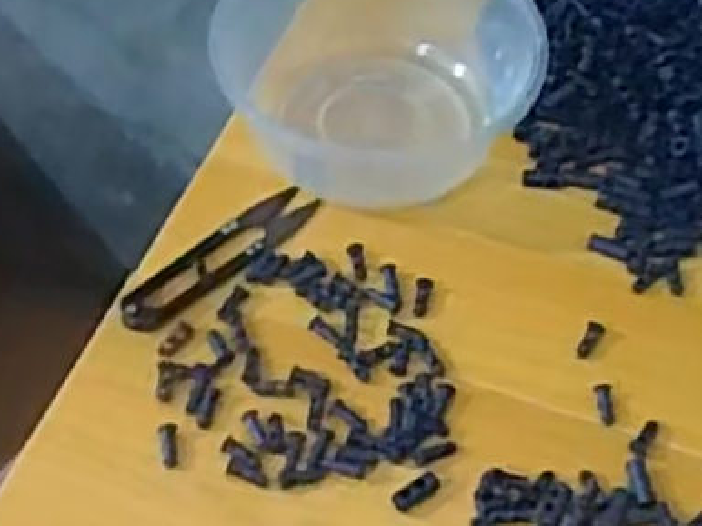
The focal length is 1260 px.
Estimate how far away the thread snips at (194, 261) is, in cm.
53.2
